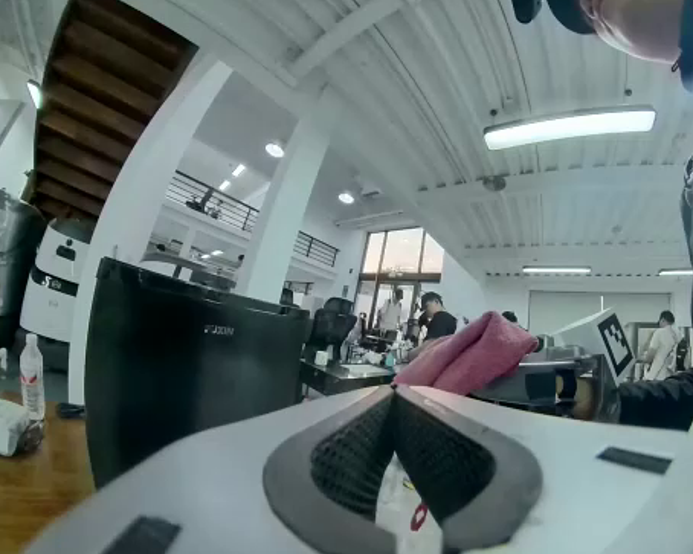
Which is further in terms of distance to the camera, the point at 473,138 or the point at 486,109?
the point at 473,138

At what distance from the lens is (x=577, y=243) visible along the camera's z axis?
8.364 ft

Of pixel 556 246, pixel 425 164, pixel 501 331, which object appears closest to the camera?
pixel 501 331

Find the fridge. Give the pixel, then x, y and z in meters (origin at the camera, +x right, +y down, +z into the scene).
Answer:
[188, 370], at (-0.287, 0.164, 0.372)

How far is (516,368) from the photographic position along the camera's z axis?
0.138m

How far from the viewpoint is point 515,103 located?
117.6 cm

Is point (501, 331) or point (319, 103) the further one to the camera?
point (319, 103)

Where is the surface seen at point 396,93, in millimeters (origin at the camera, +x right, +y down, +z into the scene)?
(340, -1469, 1519)

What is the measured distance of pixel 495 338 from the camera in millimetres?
138

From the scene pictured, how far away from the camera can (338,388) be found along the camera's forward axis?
139.5 cm

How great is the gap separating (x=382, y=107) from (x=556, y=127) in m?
1.373

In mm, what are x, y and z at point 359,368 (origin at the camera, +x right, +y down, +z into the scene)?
(92, 759, 1841)

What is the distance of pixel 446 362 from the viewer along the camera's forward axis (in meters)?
0.155

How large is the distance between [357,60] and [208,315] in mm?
1903

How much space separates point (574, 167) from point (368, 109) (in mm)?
2057

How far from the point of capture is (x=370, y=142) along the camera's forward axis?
2.001 meters

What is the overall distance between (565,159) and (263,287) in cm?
274.6

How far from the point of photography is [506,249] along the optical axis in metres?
3.502
